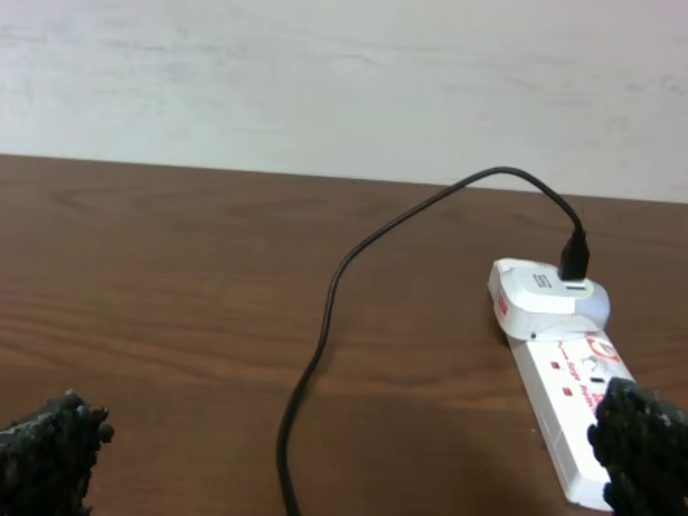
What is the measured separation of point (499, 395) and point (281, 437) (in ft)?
0.46

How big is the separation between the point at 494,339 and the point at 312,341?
0.13 m

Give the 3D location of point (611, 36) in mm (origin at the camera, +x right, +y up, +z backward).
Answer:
(276, 229, -522)

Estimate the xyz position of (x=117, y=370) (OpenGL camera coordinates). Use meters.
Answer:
(-0.149, -0.074, -0.326)

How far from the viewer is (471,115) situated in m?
0.57

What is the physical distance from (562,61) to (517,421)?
404 mm

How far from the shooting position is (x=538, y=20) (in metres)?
0.52

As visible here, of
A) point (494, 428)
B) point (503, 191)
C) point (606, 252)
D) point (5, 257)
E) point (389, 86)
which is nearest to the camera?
point (494, 428)

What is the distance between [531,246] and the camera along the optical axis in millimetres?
496

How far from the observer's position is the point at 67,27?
0.53 metres

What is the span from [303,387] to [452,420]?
3.71 inches

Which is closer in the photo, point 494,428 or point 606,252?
point 494,428

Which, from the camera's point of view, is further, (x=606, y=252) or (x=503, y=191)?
(x=503, y=191)

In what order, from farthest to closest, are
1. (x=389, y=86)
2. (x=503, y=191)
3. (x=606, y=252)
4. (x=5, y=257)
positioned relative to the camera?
(x=503, y=191), (x=389, y=86), (x=606, y=252), (x=5, y=257)

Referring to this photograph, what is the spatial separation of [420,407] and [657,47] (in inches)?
18.42

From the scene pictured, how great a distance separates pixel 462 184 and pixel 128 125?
0.40 meters

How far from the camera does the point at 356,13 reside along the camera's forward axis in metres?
0.52

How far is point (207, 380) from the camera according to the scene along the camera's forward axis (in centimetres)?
32.4

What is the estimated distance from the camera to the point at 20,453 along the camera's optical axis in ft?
0.24

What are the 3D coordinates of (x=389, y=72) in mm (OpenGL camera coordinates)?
(49, 202, -548)

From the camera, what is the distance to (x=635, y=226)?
546mm

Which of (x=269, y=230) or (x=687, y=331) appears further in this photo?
(x=269, y=230)

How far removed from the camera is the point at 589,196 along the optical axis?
2.002ft
